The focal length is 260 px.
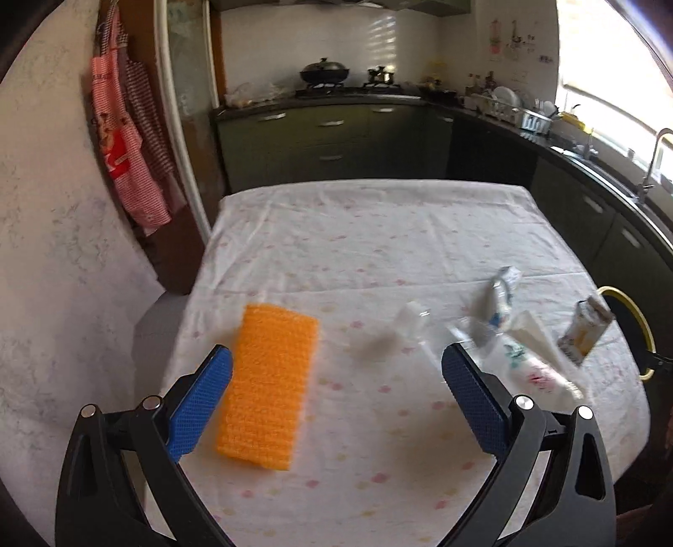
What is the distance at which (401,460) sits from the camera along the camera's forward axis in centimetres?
15.2

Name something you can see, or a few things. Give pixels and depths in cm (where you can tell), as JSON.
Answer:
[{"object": "white wrapper", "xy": [534, 336], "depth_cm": 19.4}, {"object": "small carton", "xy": [584, 332]}, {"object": "clear plastic bottle", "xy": [502, 304]}, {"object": "table", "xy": [358, 235], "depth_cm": 34.4}, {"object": "orange sponge", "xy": [269, 383], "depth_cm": 17.8}, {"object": "sink counter", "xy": [609, 168]}]

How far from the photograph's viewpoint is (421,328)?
0.23 m

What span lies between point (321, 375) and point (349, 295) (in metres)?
0.09

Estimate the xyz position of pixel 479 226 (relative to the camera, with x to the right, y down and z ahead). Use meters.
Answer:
(0.233, -0.082, 0.360)

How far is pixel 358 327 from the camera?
240 mm

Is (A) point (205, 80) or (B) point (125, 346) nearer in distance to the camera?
(B) point (125, 346)

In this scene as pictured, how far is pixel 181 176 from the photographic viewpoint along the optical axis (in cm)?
76.9

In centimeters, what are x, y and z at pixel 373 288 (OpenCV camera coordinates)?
(4.2, 1.2, 27.5)

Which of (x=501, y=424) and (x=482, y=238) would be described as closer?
(x=501, y=424)

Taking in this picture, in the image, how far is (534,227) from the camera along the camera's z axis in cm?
36.3

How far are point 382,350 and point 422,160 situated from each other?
1635 mm

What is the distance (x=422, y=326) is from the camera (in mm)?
231

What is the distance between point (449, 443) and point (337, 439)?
0.09m

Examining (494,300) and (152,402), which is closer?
(152,402)

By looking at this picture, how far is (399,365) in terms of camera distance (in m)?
0.21

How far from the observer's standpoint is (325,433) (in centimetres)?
17.1

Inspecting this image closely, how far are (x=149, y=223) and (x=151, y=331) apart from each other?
20.94 inches
